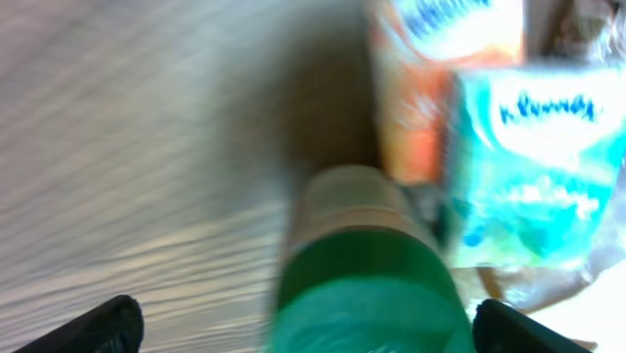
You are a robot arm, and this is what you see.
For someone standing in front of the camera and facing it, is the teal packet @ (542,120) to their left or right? left
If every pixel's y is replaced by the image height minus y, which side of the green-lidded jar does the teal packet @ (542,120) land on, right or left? right
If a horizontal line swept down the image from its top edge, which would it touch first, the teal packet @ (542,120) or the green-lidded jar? the teal packet
